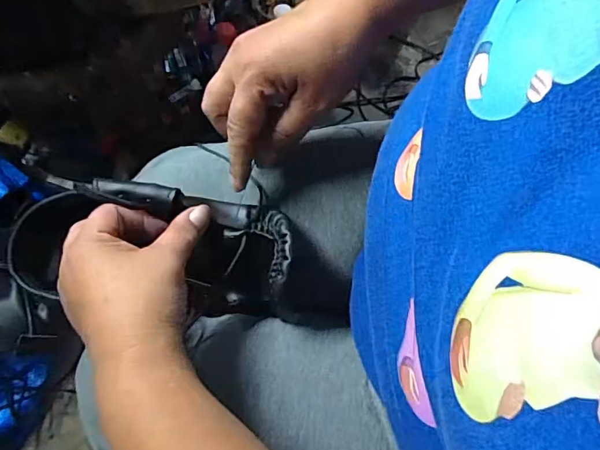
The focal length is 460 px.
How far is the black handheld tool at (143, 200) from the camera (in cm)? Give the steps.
Edge pixels: (47, 177), (250, 221)
Actual span parallel to the image plane ≈ 14.3 cm
Span in pixels = sqrt((250 - 47)^2 + (221 - 177)^2) = 208 px
Distance from the camera = focal length * actual span / span in pixels = 460 * 14.3 / 208 = 31.6 cm
